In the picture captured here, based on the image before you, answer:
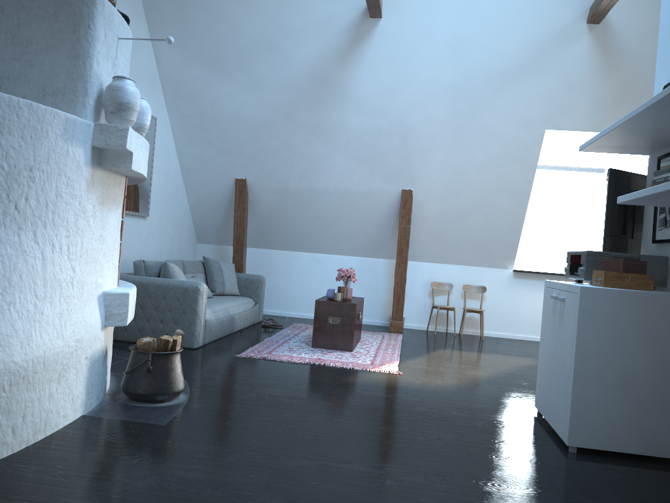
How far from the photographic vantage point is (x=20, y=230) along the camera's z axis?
274cm

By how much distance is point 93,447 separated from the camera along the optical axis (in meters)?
2.69

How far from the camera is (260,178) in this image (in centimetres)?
770

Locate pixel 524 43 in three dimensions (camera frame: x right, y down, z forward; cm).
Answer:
(198, -217, 607)

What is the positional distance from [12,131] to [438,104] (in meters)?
4.91

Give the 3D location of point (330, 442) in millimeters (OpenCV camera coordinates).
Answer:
(-22, 1000, 3043)

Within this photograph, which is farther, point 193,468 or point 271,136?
point 271,136

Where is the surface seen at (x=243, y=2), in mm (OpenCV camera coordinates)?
(-989, -2679, 6245)

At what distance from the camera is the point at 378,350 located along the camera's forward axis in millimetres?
6056

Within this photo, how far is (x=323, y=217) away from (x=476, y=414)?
4529 millimetres

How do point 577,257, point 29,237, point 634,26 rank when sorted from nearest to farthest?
1. point 29,237
2. point 577,257
3. point 634,26

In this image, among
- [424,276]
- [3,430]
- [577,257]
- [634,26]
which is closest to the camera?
[3,430]

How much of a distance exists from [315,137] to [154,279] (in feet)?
9.28

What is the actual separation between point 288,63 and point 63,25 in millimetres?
3689

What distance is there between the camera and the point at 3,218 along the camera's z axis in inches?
105

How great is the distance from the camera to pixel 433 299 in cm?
799

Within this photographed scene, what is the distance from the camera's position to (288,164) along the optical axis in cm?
750

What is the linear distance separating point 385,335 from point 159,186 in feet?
11.1

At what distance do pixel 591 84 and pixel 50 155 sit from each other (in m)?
5.51

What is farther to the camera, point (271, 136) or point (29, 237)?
point (271, 136)

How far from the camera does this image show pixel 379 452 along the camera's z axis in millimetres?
2943

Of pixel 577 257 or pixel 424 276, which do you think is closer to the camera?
pixel 577 257

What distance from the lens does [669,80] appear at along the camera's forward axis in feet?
12.3
